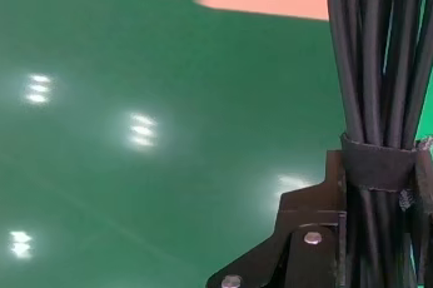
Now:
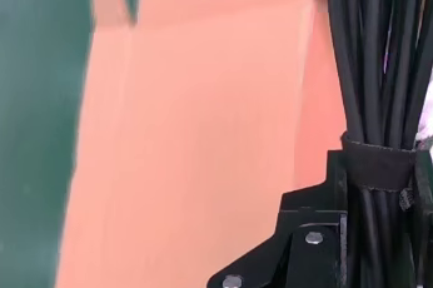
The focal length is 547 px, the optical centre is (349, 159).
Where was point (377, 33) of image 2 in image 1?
moved
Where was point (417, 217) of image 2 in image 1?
on the gripper
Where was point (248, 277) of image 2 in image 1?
on the gripper
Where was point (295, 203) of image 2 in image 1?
on the gripper
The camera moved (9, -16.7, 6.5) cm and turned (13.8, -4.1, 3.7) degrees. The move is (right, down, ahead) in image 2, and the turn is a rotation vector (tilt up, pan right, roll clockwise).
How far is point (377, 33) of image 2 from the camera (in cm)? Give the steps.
Match in image 1: it moved, so can't triangulate
Depth by eye: about 14.4 cm
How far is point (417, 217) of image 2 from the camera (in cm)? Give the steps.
Match in image 1: it moves with the camera, so can't triangulate
Depth by eye: about 14.3 cm
